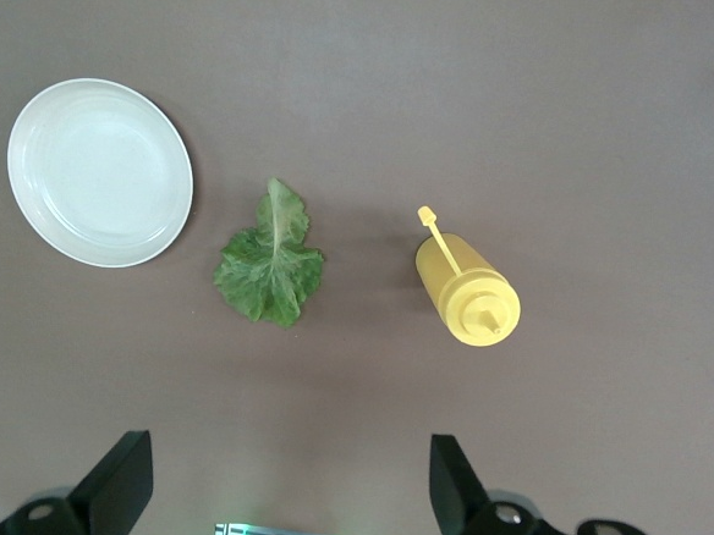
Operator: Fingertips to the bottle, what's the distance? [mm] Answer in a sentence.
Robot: It's 257 mm.
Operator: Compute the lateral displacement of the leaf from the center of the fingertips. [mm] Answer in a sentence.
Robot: I'd say 50 mm left.
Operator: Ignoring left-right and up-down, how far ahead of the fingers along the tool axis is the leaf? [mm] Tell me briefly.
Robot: Around 373 mm to go.
